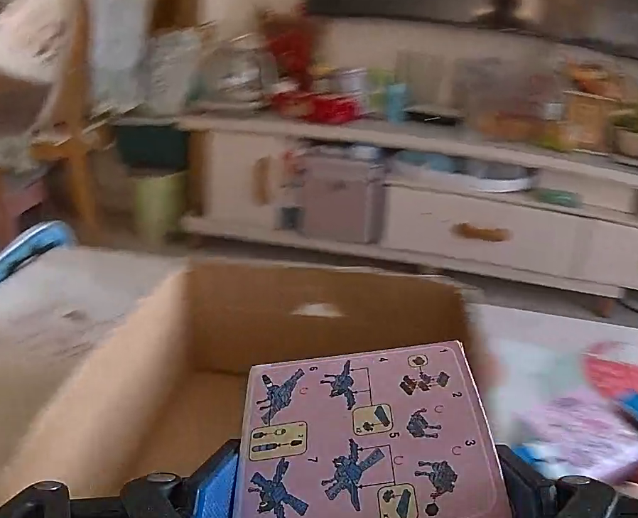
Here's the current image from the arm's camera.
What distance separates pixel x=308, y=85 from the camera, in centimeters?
148.2

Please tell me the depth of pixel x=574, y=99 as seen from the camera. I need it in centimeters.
124.0

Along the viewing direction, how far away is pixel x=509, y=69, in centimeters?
118.4

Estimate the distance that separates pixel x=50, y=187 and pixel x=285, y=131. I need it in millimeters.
1154

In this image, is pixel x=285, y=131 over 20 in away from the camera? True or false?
true

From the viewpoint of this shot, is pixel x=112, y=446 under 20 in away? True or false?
true

